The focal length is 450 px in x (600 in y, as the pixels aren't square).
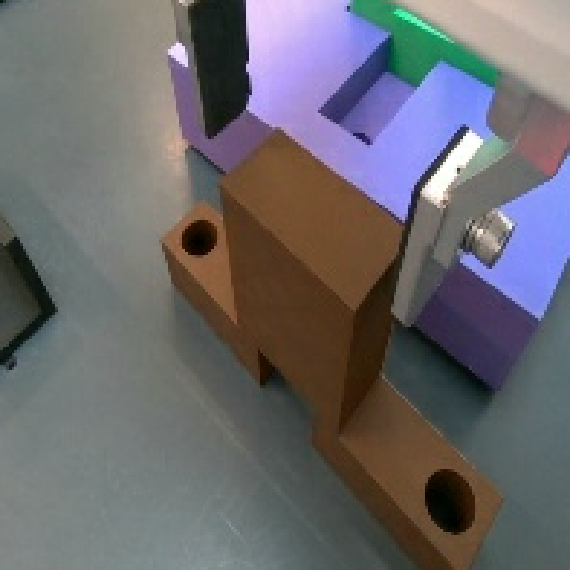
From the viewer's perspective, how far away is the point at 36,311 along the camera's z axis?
0.247 metres

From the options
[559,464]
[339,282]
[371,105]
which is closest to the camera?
[339,282]

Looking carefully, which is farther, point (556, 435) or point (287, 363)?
point (556, 435)

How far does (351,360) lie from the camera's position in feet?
0.493

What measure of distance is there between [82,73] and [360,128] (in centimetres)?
22.9

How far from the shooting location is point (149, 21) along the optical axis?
0.386 metres

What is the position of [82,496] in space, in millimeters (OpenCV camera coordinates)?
(-93, 73, 206)

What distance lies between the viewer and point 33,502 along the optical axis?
0.205 meters

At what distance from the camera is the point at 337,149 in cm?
23.0

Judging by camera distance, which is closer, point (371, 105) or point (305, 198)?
point (305, 198)

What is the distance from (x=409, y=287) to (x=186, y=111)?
8.30 inches

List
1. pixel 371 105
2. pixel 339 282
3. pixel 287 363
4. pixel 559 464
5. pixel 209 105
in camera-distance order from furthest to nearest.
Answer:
pixel 371 105 > pixel 559 464 > pixel 287 363 > pixel 209 105 > pixel 339 282

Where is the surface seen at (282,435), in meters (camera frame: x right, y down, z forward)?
(-0.001, 0.055, 0.218)

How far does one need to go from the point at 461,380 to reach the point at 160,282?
0.169 metres

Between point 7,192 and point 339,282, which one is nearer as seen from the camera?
point 339,282

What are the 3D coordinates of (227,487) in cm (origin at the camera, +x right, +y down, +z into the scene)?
(-2.7, 7.0, 20.7)

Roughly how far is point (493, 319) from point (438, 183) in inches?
4.37

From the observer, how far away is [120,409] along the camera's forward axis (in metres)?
0.225

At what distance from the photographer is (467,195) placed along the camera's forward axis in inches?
3.97

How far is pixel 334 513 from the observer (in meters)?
0.202

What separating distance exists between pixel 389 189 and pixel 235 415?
0.111 m

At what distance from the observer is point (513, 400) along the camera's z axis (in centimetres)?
22.5
